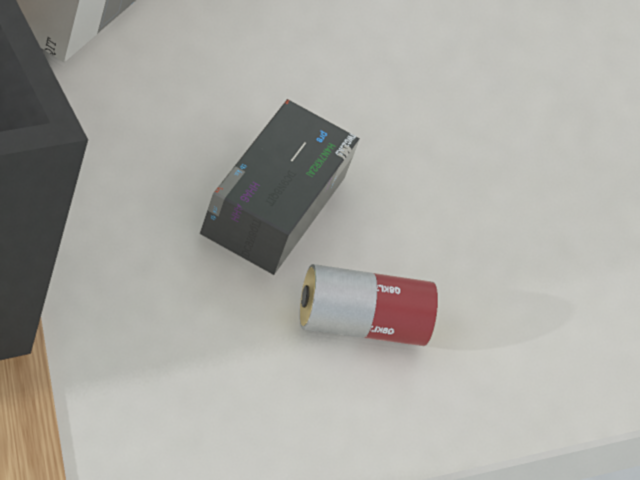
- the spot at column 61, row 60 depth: 1012 mm
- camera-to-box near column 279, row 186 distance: 965 mm
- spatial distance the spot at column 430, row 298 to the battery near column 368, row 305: 25 mm
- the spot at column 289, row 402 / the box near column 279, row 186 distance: 91 mm
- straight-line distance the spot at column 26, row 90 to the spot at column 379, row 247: 209 mm
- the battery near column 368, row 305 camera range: 941 mm
